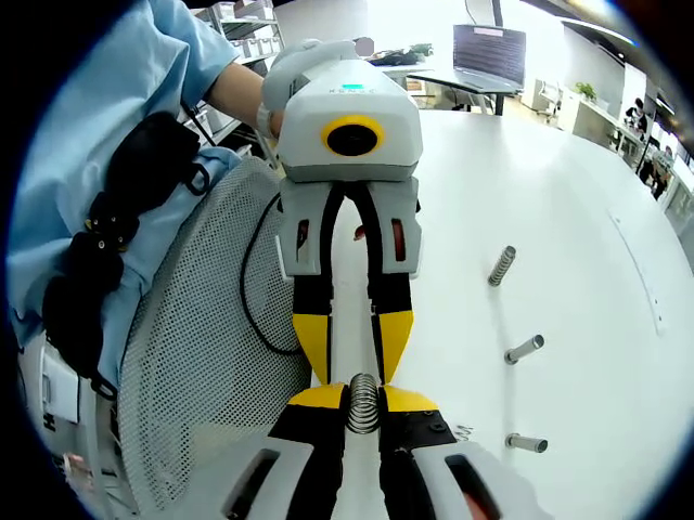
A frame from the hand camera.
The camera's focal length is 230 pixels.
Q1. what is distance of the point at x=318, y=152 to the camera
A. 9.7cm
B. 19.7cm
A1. A

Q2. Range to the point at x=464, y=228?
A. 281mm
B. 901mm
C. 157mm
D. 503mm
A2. A

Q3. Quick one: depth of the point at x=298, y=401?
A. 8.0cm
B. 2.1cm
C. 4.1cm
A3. A

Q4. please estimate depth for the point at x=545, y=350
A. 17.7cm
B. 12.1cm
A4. A

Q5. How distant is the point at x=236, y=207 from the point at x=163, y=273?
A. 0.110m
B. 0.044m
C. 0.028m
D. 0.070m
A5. A

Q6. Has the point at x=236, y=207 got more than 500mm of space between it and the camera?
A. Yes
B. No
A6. B

